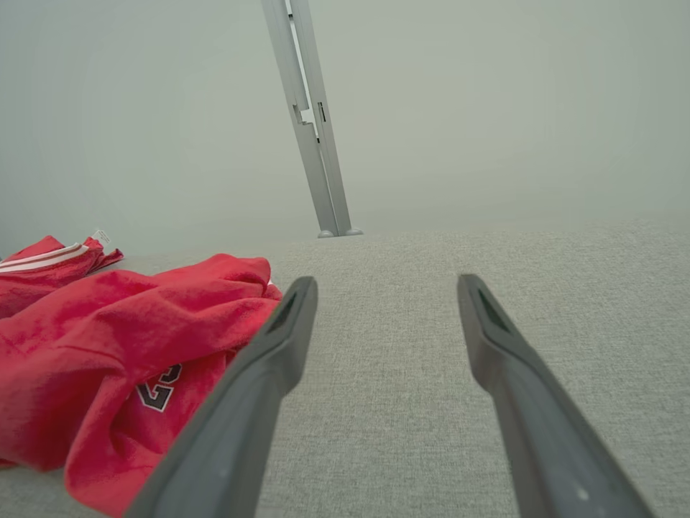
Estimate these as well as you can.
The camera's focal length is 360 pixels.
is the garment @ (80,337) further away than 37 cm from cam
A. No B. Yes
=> A
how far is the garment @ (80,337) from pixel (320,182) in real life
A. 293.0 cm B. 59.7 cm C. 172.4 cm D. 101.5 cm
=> B
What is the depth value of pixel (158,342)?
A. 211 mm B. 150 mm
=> A
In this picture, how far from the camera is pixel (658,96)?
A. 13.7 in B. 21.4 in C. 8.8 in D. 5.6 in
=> B
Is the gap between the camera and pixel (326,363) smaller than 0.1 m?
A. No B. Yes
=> A
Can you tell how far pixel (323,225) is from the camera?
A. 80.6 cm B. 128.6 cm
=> A
